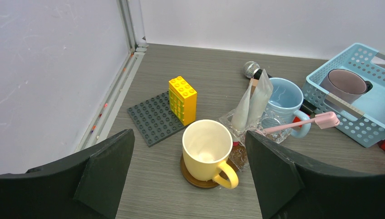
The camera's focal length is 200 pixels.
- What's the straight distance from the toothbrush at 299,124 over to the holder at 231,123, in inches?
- Estimated: 4.4 inches.
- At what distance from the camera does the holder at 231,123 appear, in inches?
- The depth is 14.3 inches.
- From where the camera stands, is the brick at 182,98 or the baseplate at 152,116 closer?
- Closer: the brick
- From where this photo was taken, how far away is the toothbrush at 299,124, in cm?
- Approximately 32.5 centimetres.
